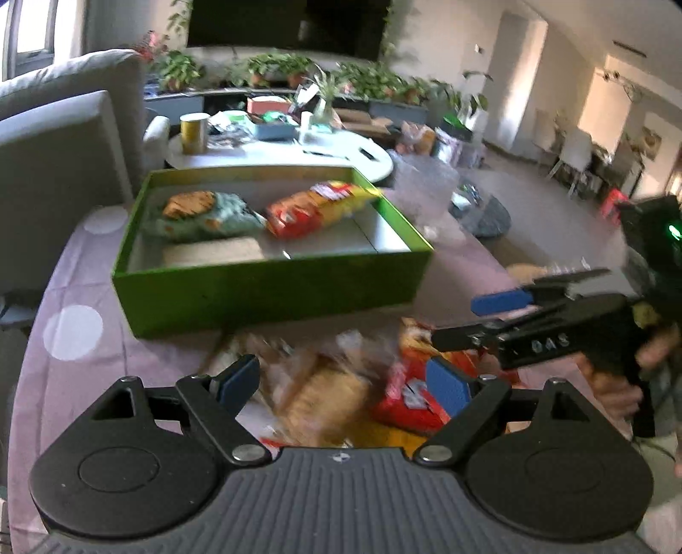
- the spot at column 570, row 195 camera range: 3220 mm.
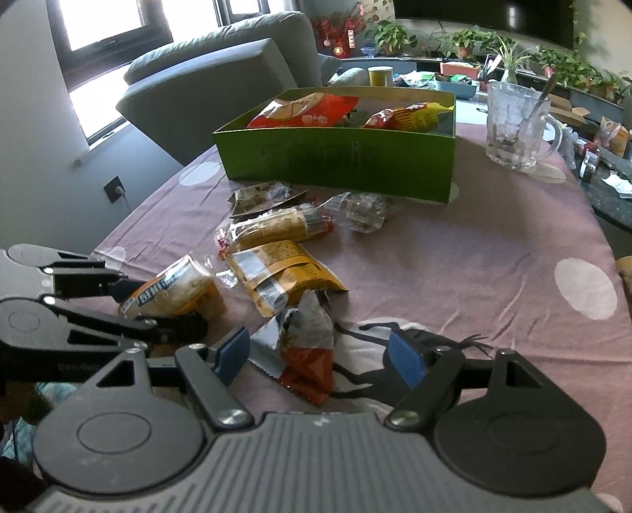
- the spot at column 374, row 313 camera range: 190 mm.
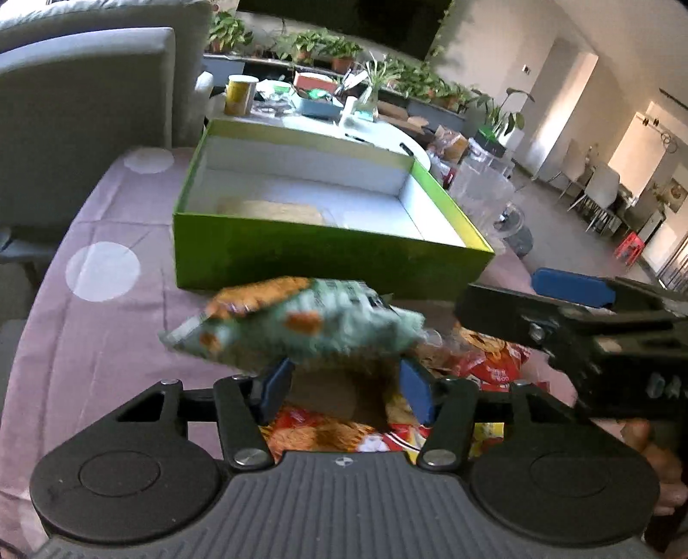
- the spot at column 133, row 241 camera range: 233 mm.
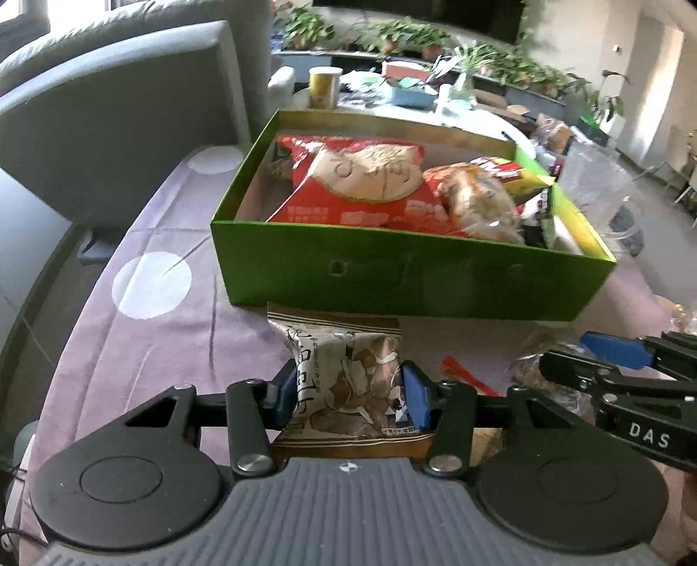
- the spot at column 285, row 30 camera range: 1606 mm.
